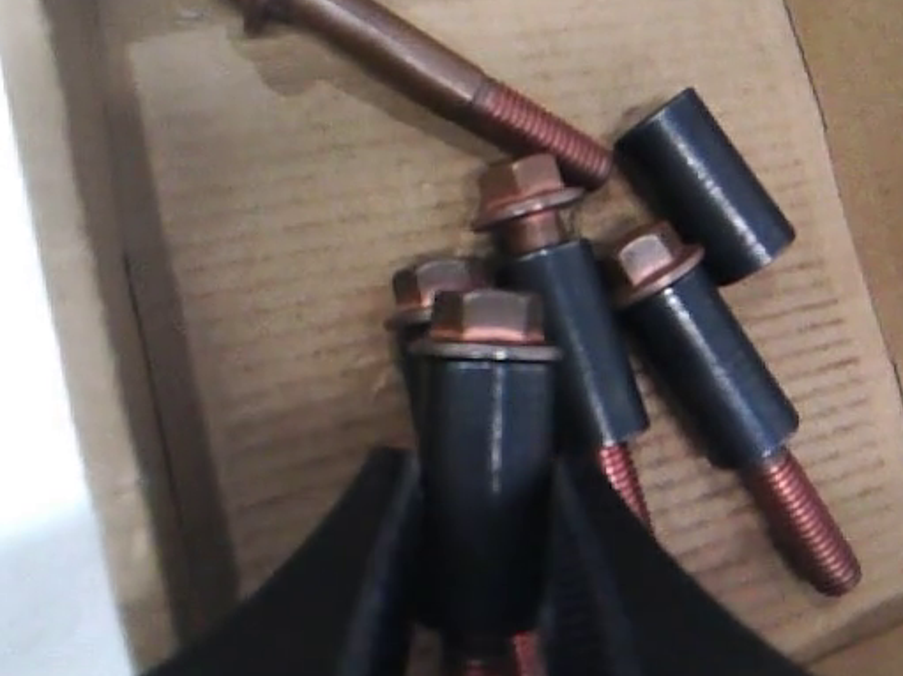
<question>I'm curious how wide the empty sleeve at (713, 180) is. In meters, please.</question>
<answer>I'd say 0.016m.</answer>
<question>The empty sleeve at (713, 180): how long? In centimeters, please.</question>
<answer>Roughly 3.2cm at its longest.</answer>
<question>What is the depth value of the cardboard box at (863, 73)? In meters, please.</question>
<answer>The cardboard box at (863, 73) sits about 0.166m away.</answer>
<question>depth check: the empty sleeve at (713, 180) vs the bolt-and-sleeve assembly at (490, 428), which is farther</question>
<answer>Looks like the empty sleeve.</answer>
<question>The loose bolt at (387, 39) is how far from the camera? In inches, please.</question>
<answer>I'd estimate 5.4in.</answer>
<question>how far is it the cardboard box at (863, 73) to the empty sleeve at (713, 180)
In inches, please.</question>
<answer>Looks like 1.8in.</answer>
